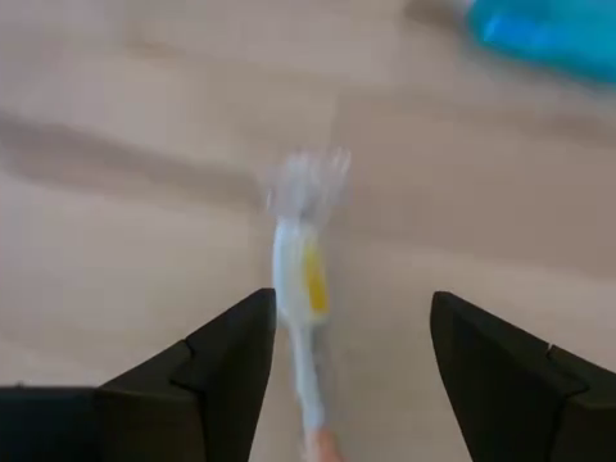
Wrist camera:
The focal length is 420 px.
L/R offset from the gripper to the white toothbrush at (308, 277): 1.2 cm left
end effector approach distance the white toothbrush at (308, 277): 3.1 cm
